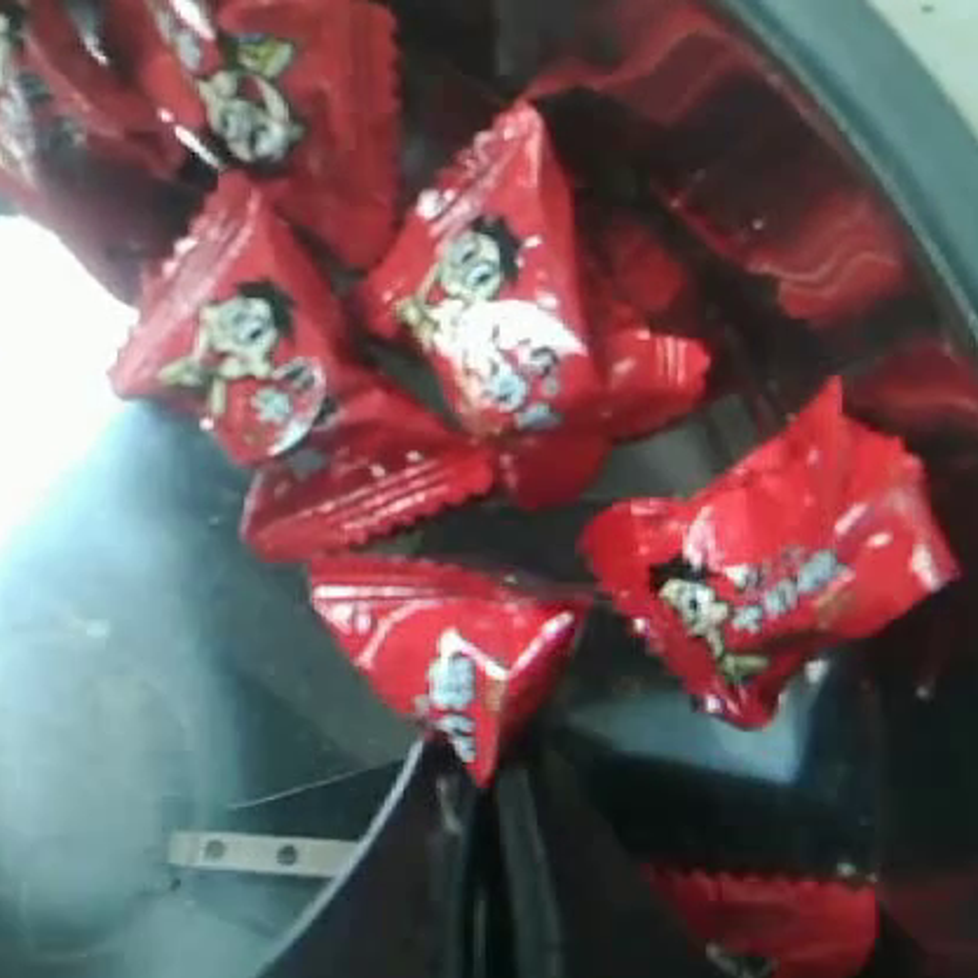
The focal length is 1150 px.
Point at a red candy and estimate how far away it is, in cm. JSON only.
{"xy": [465, 650], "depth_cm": 10.4}
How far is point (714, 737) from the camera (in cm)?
13.1
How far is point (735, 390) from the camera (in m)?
0.129
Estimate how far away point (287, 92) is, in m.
0.120
